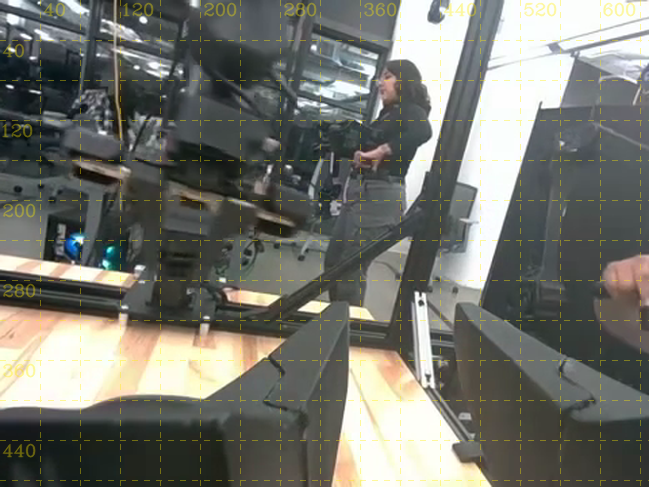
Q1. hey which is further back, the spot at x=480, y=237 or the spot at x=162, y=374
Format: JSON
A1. {"value": "spot at x=480, y=237"}

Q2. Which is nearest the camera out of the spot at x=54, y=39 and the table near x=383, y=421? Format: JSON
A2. {"value": "table near x=383, y=421"}

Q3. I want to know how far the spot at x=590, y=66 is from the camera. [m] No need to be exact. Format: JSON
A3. {"value_m": 3.59}

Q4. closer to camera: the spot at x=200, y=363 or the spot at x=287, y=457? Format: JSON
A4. {"value": "spot at x=287, y=457"}

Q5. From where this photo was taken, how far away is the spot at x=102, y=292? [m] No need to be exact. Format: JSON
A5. {"value_m": 0.66}

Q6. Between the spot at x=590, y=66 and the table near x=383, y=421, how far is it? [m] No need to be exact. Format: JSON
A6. {"value_m": 4.18}

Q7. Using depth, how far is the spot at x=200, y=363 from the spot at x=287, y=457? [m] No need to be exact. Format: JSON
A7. {"value_m": 0.55}

